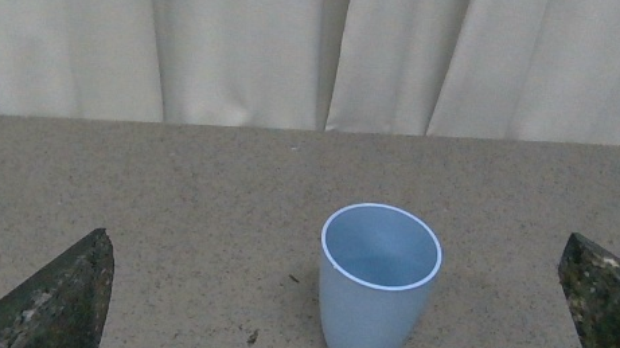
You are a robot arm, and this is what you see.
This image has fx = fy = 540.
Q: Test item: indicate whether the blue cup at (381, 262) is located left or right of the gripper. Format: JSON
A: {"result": "right"}
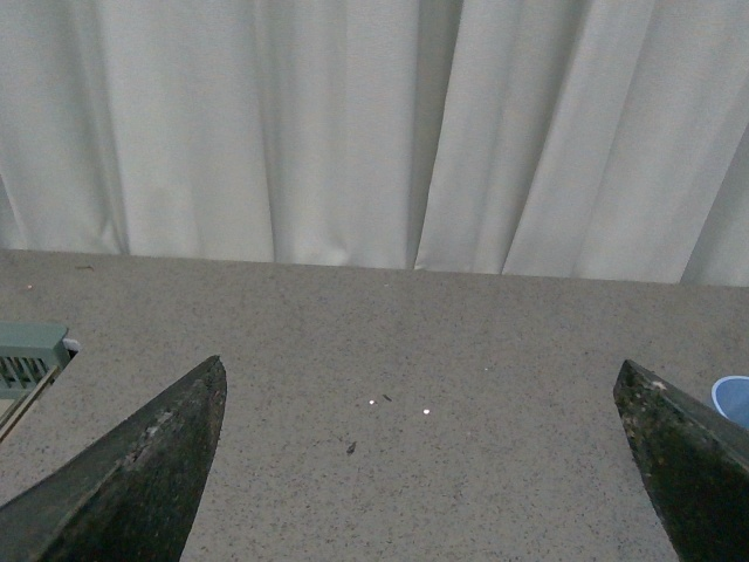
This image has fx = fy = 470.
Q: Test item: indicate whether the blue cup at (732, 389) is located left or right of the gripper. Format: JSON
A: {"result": "right"}
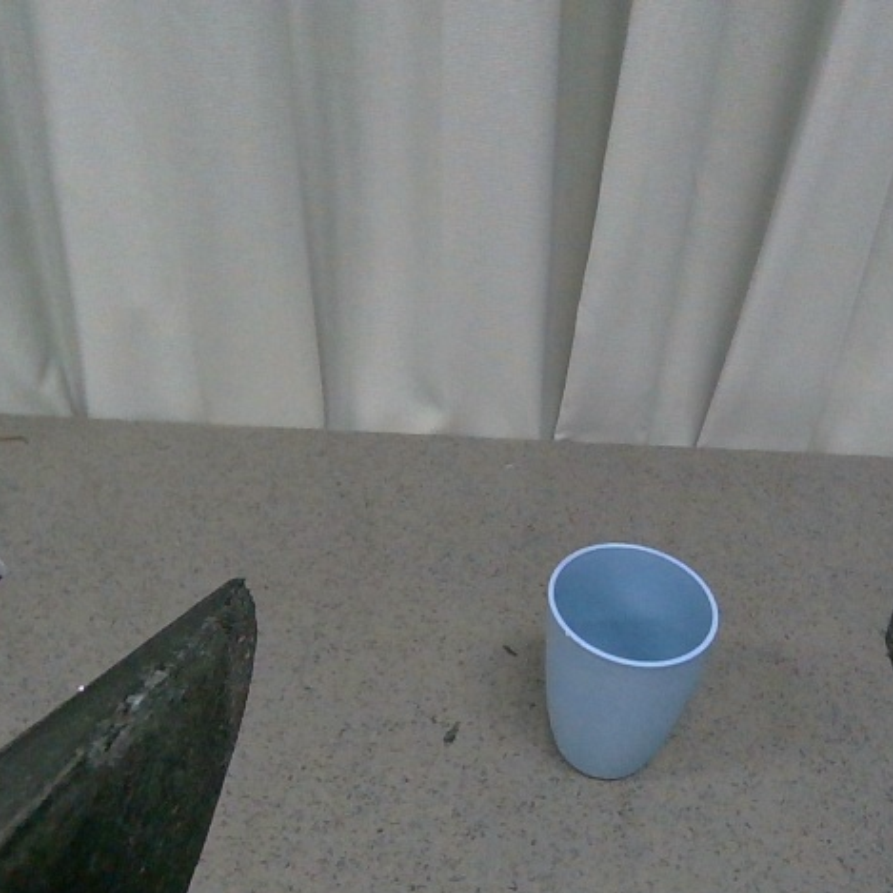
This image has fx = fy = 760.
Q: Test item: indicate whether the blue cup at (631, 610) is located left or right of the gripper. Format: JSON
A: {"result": "right"}
